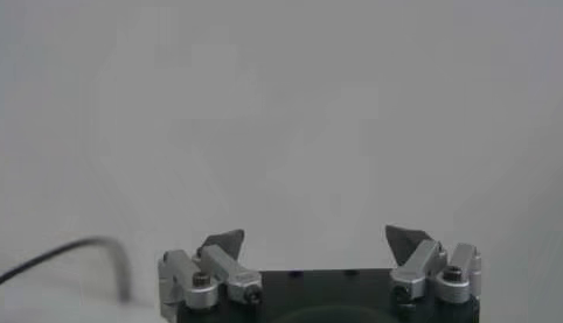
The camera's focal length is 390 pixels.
Query: For my depth test, please say which of pixel <334, 16> and pixel <220, 230> is the farther object.
Result: pixel <220, 230>
Query: For this image, is pixel <526, 156> less than 300 millimetres away from the camera?
Result: No.
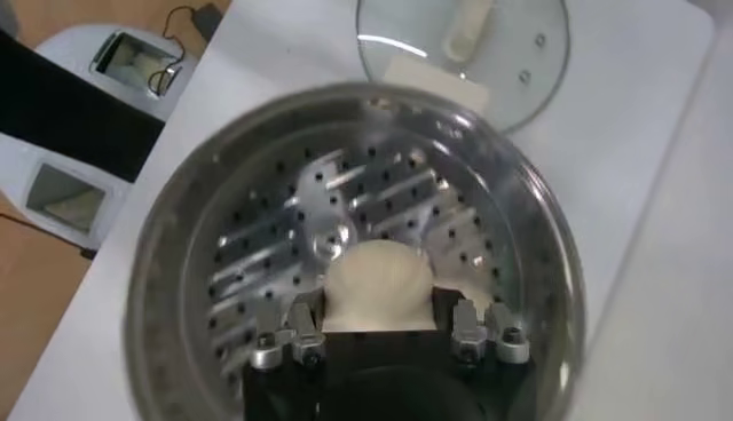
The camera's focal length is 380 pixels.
Query: For my depth test, please say which of the held bun at pixel <378, 287> and pixel <196, 208> is the farther object.
Result: pixel <196, 208>
Query: For this image, is the steamer at pixel <263, 247> less than 200 millimetres away from the camera?
Result: No.
